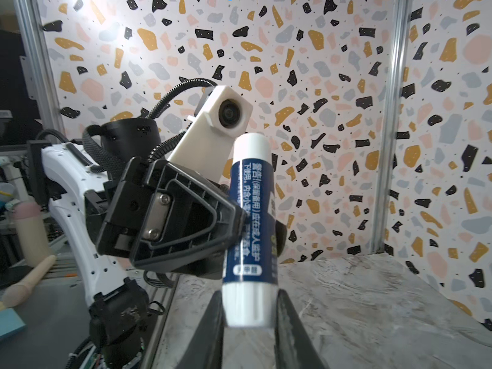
From the camera's perspective on the wrist, up or down to point at the glue stick near (249, 287)? up
depth from camera for the glue stick near (249, 287)
Round it. 3in
